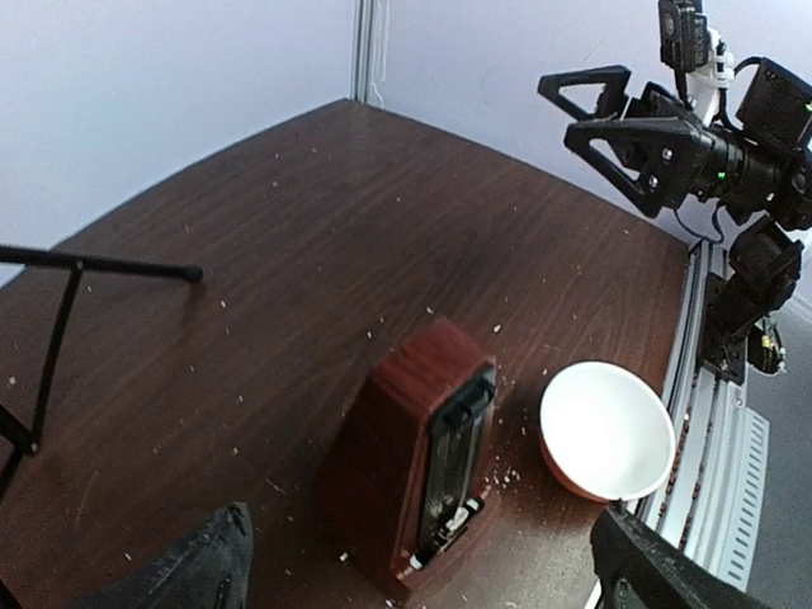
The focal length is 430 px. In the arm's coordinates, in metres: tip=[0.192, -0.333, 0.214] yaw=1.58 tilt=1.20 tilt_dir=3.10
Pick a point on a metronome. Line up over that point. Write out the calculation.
Metronome: pixel (404, 500)
Spot straight below the gripper: (384, 605)
Offset right in the image ≈ 0.000 m
Offset up in the image ≈ 0.028 m
Image right, in the arm's axes = (cos(yaw), sin(yaw)) = (cos(1.58), sin(1.58)) = (-0.009, 1.000)
Image up, in the arm's axes = (-sin(yaw), cos(yaw)) = (-1.000, -0.009)
Move = offset right × image right + offset up × image up = 0.000 × (-0.009, 1.000) + 0.028 × (-1.000, -0.009) = (-0.028, 0.000) m
Target = tip + move = (0.192, -0.333) + (-0.028, 0.000) = (0.164, -0.333) m
Length of the move = √((-0.028)² + 0.000²) = 0.028 m
Already lined up (within 0.02 m)? 0.028 ≥ 0.02, so no
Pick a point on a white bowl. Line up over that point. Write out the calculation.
White bowl: pixel (607, 430)
Spot straight below the gripper: (384, 605)
Offset right in the image ≈ 0.177 m
Offset up in the image ≈ 0.129 m
Image right, in the arm's axes = (cos(yaw), sin(yaw)) = (cos(1.58), sin(1.58)) = (-0.009, 1.000)
Image up, in the arm's axes = (-sin(yaw), cos(yaw)) = (-1.000, -0.009)
Move = offset right × image right + offset up × image up = 0.177 × (-0.009, 1.000) + 0.129 × (-1.000, -0.009) = (-0.131, 0.176) m
Target = tip + move = (0.192, -0.333) + (-0.131, 0.176) = (0.061, -0.157) m
Length of the move = √((-0.131)² + 0.176²) = 0.219 m
Already lined up (within 0.02 m)? 0.219 ≥ 0.02, so no
